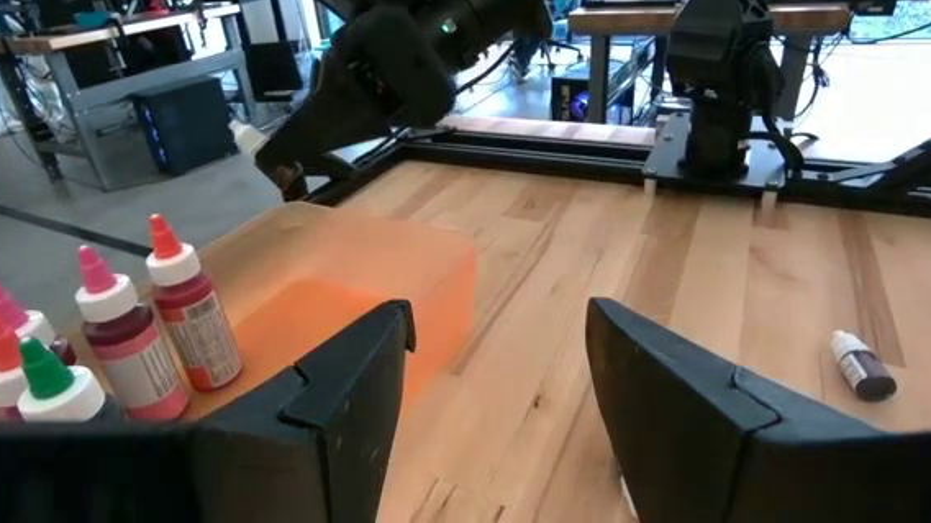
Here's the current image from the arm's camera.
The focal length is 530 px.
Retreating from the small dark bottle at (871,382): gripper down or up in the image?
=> up
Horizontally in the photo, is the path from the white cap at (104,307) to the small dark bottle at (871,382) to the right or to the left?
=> right
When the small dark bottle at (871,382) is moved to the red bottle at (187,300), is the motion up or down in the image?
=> up
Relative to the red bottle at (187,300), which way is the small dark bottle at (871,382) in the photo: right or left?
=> right
